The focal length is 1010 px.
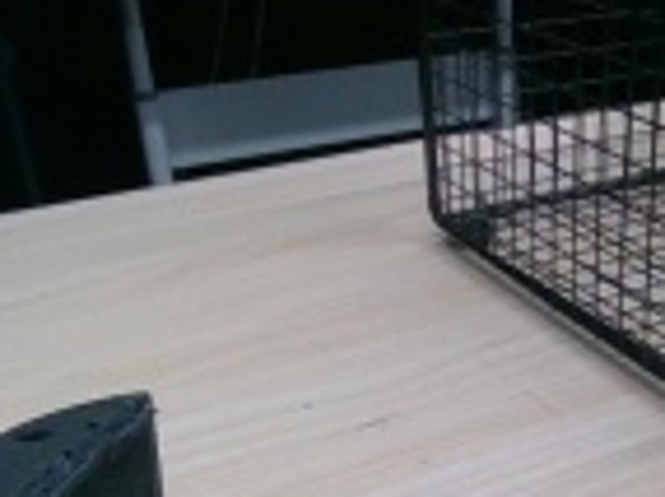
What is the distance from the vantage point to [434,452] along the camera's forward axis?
260 mm

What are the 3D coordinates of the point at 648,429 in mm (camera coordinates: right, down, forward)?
(84, 48, 257)

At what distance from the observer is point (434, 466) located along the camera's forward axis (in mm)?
255

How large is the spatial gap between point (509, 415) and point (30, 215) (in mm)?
267

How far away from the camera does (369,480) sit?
0.253m

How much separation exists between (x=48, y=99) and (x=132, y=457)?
6.730 ft

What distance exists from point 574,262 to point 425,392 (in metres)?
0.095

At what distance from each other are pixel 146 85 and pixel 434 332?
176.7 cm

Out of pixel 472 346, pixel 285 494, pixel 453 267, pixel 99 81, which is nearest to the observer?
pixel 285 494

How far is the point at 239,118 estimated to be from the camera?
2.131 meters

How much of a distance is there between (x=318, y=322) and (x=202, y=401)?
56mm

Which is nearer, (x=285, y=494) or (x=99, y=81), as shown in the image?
(x=285, y=494)

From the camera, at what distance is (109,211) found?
469 millimetres

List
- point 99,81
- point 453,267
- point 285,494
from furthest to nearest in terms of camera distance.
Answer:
1. point 99,81
2. point 453,267
3. point 285,494

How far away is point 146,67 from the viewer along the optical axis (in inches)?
79.96

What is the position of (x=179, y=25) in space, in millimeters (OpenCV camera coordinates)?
(-295, -449, 2238)

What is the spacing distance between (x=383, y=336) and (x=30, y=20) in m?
1.814

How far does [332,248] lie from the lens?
1.333 ft

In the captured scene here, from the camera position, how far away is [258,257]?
1.320 ft

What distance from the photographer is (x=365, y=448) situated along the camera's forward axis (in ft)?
0.878

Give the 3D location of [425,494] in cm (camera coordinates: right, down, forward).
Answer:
(2.3, 6.0, 24.4)

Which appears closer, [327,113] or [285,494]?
[285,494]
